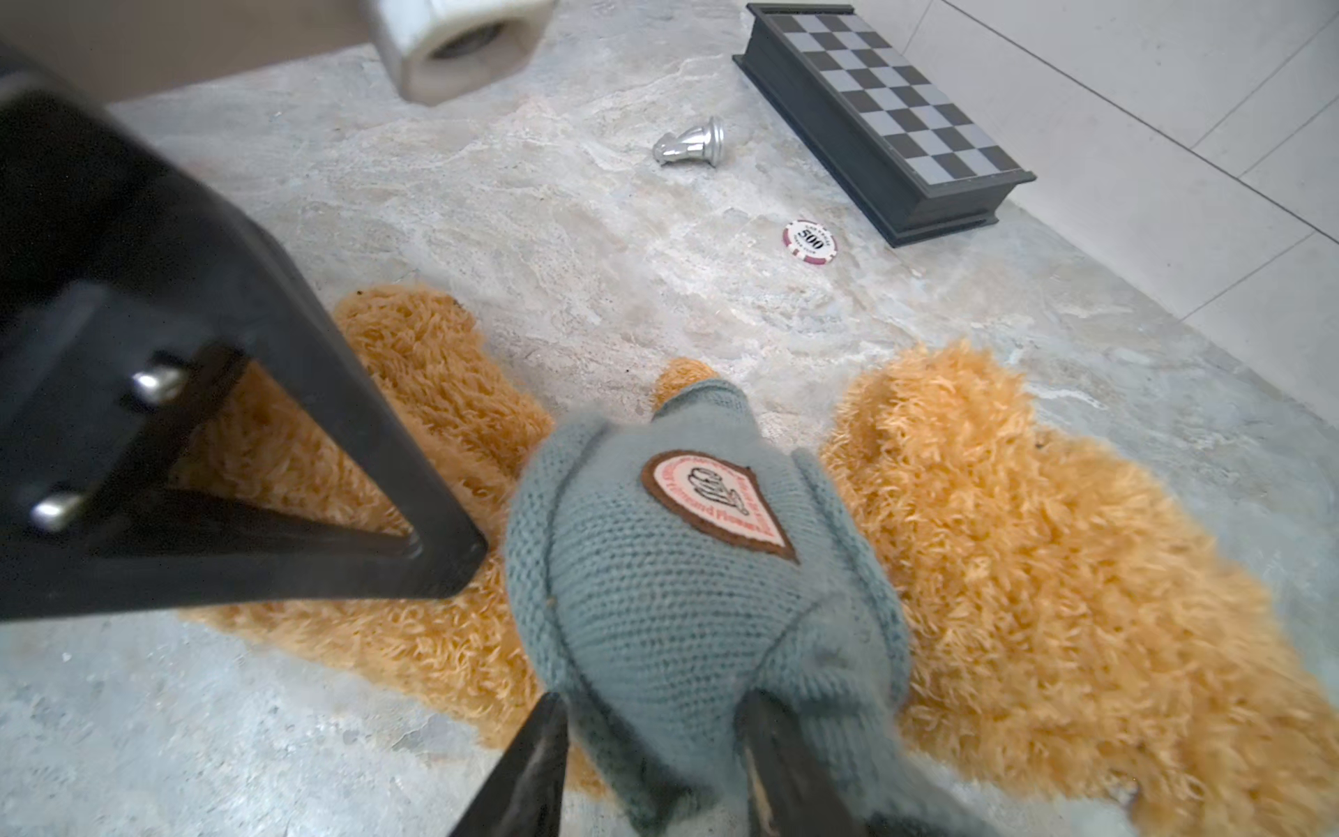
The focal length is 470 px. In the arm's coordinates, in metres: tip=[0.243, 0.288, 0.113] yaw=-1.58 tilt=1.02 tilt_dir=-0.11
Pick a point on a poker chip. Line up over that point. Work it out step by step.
Poker chip: pixel (806, 239)
Where the gripper would land: (596, 739)
Offset right in the picture ≈ 0.135 m
Offset up in the picture ≈ 0.290 m
Picture right, in the arm's axes = (cos(yaw), sin(yaw)) = (cos(-1.58), sin(-1.58)) = (-0.009, -1.000)
Picture up, in the arm's axes = (-sin(yaw), cos(yaw)) = (1.000, -0.009)
Move = offset right * picture right + offset up * picture up = 0.135 * (-0.009, -1.000) + 0.290 * (1.000, -0.009) = (0.289, -0.138) m
Target = tip + move = (0.243, 0.288) + (0.289, -0.138) = (0.532, 0.150) m
Distance to move = sqrt(0.289^2 + (-0.138)^2) = 0.320 m
Lined up before the move (within 0.02 m)? 0.320 >= 0.02, so no
